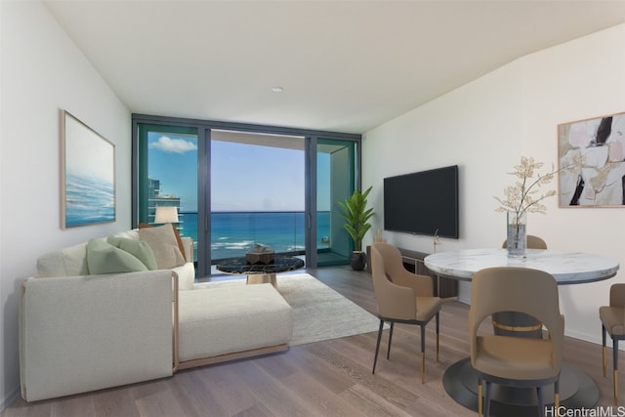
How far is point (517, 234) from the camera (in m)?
2.197
